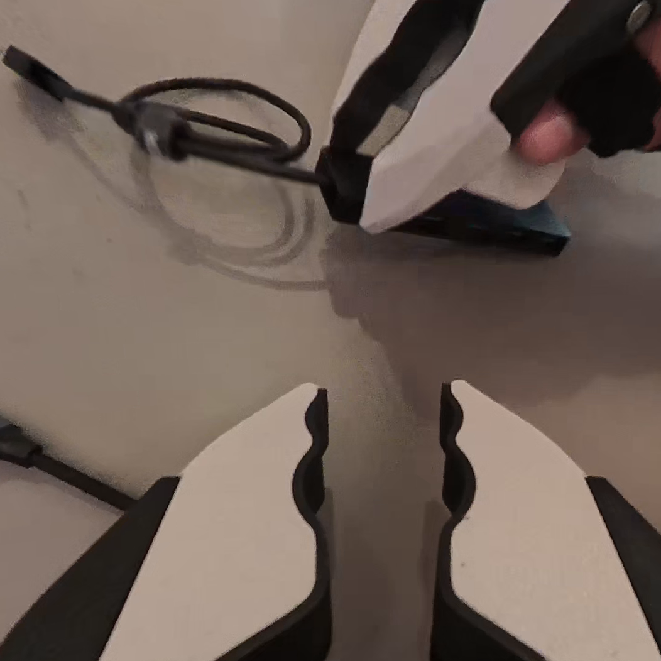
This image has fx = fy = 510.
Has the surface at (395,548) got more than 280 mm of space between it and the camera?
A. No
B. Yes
A
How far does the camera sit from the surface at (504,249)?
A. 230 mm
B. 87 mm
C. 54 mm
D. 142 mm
A
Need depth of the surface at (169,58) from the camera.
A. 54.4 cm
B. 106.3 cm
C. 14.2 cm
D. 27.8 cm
D
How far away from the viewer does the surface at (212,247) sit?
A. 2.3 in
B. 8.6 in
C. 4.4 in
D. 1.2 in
B
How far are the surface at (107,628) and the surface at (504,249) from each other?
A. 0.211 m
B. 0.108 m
A
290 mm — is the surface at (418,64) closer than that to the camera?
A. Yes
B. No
A
